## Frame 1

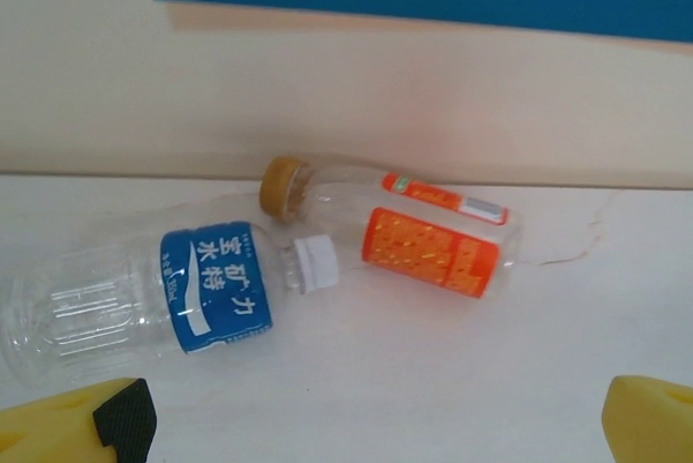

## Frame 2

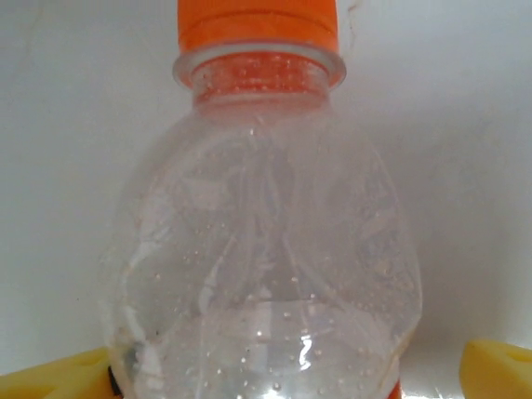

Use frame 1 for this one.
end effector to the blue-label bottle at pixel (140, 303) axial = 11.2 cm
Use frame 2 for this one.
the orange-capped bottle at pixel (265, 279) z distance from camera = 6.9 cm
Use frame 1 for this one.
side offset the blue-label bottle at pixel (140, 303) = 11.4 cm to the left
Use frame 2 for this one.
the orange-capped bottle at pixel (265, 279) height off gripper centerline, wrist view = 3.2 cm up
